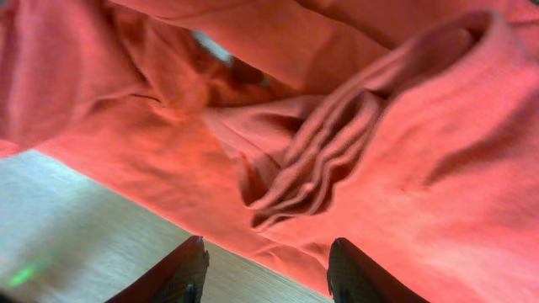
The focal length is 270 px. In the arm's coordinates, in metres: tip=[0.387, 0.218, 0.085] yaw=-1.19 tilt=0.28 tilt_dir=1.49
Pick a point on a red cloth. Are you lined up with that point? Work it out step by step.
Red cloth: pixel (390, 164)
Going straight down, the gripper lands at: (294, 182)
Offset right in the image ≈ 0.046 m
Offset up in the image ≈ 0.018 m
Image right, in the arm's axes = (cos(yaw), sin(yaw)) = (cos(-1.19), sin(-1.19)) = (0.372, -0.928)
Image up, in the arm's axes = (-sin(yaw), cos(yaw)) = (0.928, 0.372)
Move = offset right * image right + offset up * image up = 0.046 * (0.372, -0.928) + 0.018 * (0.928, 0.372) = (0.034, -0.036) m
Goal = tip + move = (0.387, 0.218) + (0.034, -0.036) = (0.421, 0.182) m
Length of the move = sqrt(0.034^2 + (-0.036)^2) = 0.050 m
Lined up (within 0.02 m)? 0.050 >= 0.02, so no
